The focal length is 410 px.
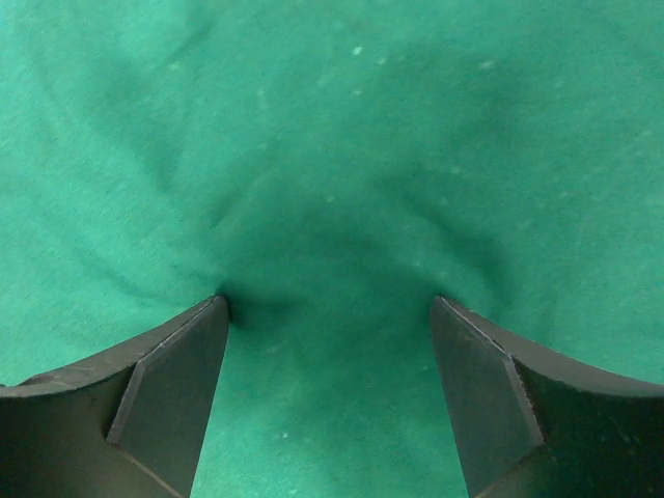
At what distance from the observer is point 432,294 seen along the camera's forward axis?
0.481ft

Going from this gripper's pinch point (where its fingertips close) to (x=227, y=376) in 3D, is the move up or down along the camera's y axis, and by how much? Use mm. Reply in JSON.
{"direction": "down", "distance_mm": 30}

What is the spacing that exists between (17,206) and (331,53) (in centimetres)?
12.3

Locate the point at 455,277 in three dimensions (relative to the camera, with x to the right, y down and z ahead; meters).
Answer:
(0.045, 0.011, 0.145)

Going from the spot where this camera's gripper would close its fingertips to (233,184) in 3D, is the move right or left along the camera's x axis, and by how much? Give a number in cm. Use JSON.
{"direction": "left", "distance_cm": 3.0}

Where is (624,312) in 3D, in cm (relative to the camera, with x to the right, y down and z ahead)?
(10.7, 2.4, 14.6)

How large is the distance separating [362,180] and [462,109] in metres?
0.04

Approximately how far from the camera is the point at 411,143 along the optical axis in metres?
0.14

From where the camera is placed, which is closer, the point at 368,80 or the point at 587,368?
the point at 587,368

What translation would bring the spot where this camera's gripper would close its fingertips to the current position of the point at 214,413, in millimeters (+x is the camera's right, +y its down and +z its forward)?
(-41, 45, 7)

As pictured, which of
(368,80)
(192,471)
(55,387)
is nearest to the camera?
(55,387)

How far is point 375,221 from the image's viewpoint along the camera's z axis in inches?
5.61

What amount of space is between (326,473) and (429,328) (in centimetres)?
7.1

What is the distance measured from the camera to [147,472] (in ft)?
0.28

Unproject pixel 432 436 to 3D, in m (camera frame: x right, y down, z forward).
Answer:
(0.039, 0.072, 0.156)

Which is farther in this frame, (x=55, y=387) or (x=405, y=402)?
(x=405, y=402)

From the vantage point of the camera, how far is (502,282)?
14.5cm

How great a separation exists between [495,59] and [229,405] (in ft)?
0.51

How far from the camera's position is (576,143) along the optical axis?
0.448 ft

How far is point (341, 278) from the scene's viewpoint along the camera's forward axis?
146 millimetres

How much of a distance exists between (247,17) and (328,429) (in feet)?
0.49

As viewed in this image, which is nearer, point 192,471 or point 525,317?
point 192,471

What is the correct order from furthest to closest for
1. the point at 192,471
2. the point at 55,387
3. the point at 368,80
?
the point at 368,80 → the point at 192,471 → the point at 55,387

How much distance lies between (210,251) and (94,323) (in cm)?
5.2

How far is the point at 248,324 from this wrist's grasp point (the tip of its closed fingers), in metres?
0.03

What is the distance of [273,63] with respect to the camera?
13.4 cm

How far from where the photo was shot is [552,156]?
13.7 centimetres
